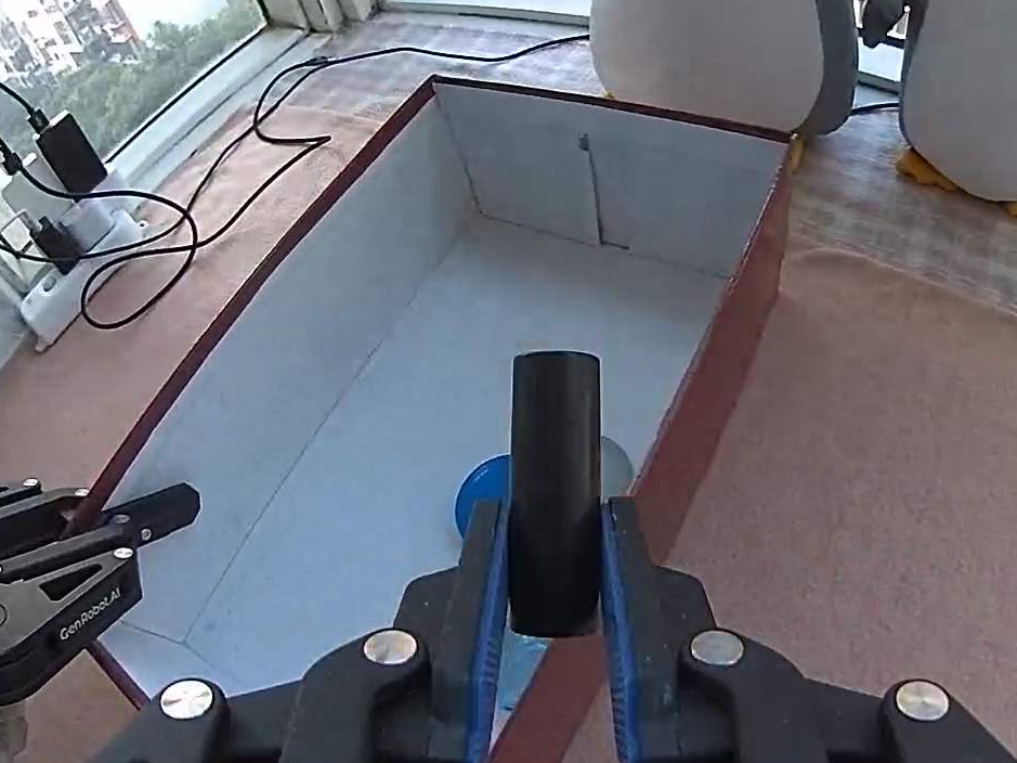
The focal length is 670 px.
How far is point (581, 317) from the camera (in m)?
0.348
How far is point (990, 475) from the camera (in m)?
0.258
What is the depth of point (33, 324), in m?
0.406
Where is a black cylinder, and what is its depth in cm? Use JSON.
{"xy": [558, 409], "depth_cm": 12.0}
